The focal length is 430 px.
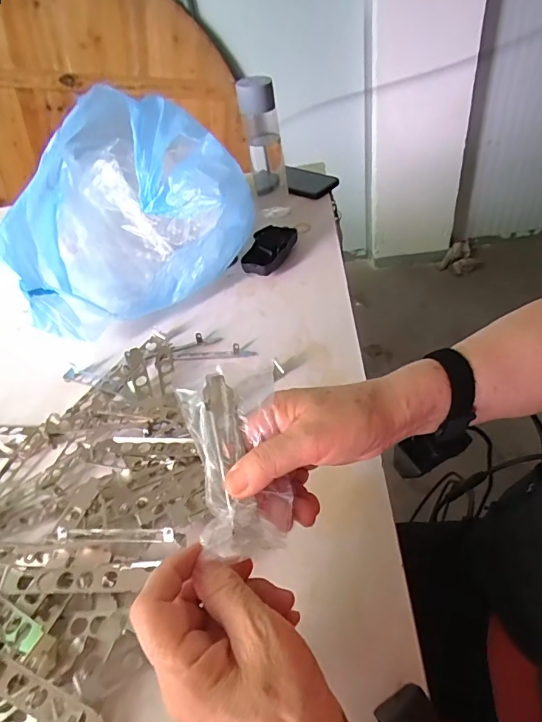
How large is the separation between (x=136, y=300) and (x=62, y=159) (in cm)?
23.1

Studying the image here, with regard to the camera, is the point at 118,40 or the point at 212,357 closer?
the point at 212,357

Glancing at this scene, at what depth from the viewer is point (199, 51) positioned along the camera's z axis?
4.297 feet

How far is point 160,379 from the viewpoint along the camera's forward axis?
509 mm

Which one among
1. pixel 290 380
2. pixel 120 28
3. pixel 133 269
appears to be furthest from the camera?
pixel 120 28

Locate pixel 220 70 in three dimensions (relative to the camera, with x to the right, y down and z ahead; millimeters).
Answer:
(-146, -859, 1336)

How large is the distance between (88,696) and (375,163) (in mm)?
1640

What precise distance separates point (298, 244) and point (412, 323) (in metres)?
1.074

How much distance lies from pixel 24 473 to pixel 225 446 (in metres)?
0.276

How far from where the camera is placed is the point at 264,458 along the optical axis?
0.906ft

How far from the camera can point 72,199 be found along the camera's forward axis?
644 mm

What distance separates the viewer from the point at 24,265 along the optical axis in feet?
1.753

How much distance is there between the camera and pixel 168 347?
526mm

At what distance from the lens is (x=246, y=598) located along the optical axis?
0.784ft

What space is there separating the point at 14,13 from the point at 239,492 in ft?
4.993

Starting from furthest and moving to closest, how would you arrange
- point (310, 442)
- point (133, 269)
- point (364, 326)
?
1. point (364, 326)
2. point (133, 269)
3. point (310, 442)

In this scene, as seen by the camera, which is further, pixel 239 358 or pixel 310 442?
pixel 239 358

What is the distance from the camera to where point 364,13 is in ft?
4.629

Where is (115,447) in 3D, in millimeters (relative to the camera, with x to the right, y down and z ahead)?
(-155, 88, 445)

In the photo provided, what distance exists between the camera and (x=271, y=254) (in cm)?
64.6

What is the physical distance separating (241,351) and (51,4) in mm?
1280

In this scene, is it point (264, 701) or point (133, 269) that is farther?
point (133, 269)

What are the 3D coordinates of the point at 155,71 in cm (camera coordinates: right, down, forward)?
(-33.0, -83.9, 132.5)
